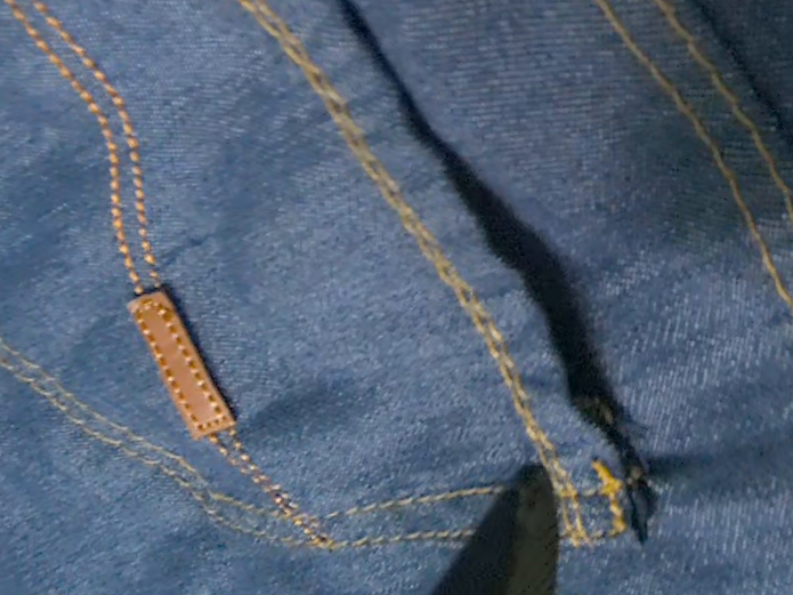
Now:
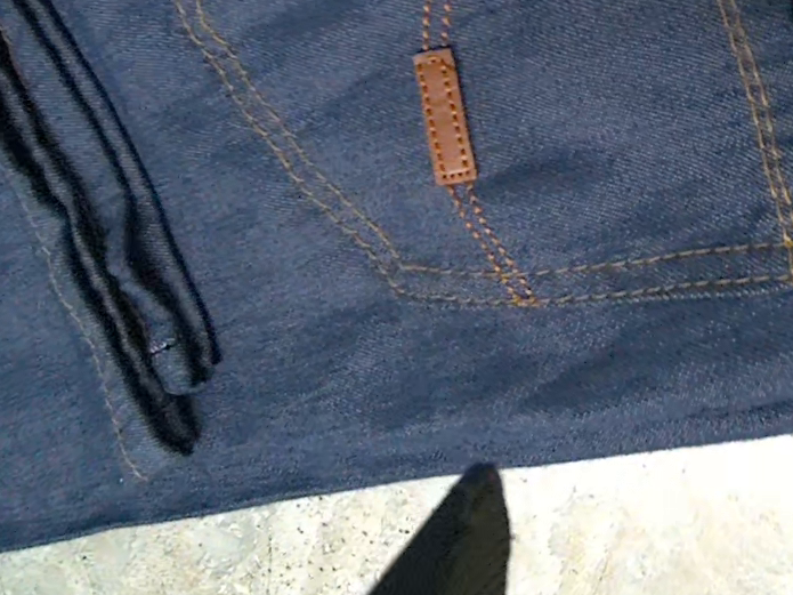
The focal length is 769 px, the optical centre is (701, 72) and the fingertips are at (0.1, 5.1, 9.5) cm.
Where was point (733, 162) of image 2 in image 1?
[490, 393]
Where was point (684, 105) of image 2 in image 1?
[423, 332]
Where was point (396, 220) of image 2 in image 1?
[186, 456]
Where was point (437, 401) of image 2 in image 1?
out of view
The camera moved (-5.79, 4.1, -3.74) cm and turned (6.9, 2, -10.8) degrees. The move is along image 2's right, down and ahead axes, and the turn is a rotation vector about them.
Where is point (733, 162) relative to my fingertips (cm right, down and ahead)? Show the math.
Same point in image 1: (490, 393)
Lens distortion: small
Without the rotation = (490, 393) rotated by (-6.9, -2, 10.8) degrees = (378, 460)
Disparity in x = 378 − 733 = -355 px
Pixels from centre = 378 − 701 = -323 px
Depth = (focal length × move right − pixels from centre × move ahead) ÷ disparity = (769 × (-5.79) − (-323) × (-3.74)) ÷ (-355) = (-4452.51 − 1208.02) ÷ (-355) = -5660.53 ÷ (-355) = 15.9 cm
Right of the camera ≈ 0.6 cm
Down from the camera ≈ 1.7 cm
From the fingertips = (right, down, depth) − fingertips = (0.6, 1.7, 15.9) − (0.1, 5.1, 9.5) = (0.5, -3.4, 6.4) cm
Is that point where the fingertips would close? no
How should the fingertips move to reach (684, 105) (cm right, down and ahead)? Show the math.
Same point in image 1: (423, 332)
Lens distortion: small
Without the rotation = (423, 332) rotated by (-6.9, -2, 10.8) degrees = (323, 380)
Disparity in x = 323 − 684 = -361 px
Pixels from centre = 323 − 701 = -378 px
Depth = (focal length × move right − pixels from centre × move ahead) ÷ disparity = (769 × (-5.79) − (-378) × (-3.74)) ÷ (-361) = (-4452.51 − 1413.72) ÷ (-361) = -5866.23 ÷ (-361) = 16.2 cm
Right of the camera = (x − centre x) × depth ÷ focal length = (684 − 701) × 16.2 ÷ 769 = -0.4 cm
Down from the camera = (y − centre y) × depth ÷ focal length = (105 − 72) × 16.2 ÷ 769 = 0.7 cm
From the fingertips = (right, down, depth) − fingertips = (-0.4, 0.7, 16.2) − (0.1, 5.1, 9.5) = (-0.5, -4.4, 6.7) cm
Is that point where the fingertips would close? no
